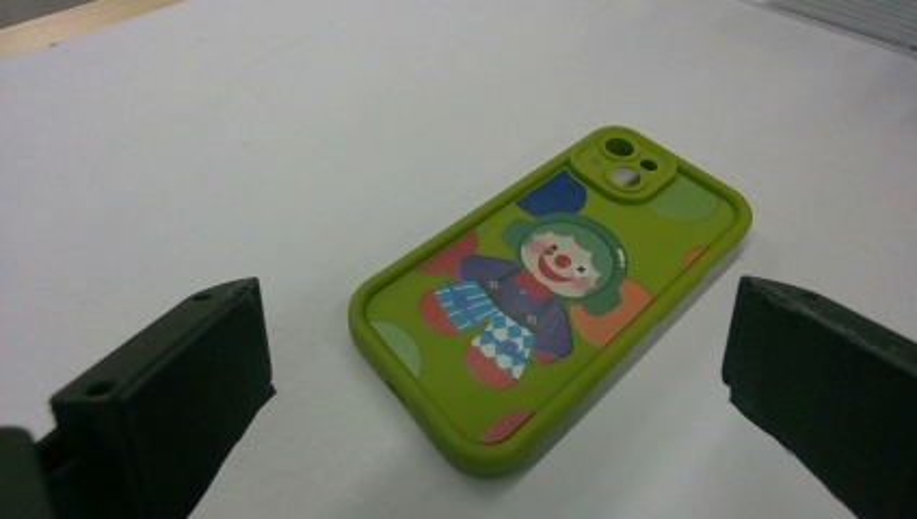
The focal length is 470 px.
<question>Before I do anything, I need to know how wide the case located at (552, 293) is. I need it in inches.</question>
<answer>around 3.1 in</answer>
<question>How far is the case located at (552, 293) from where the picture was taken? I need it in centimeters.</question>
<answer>around 16.6 cm</answer>
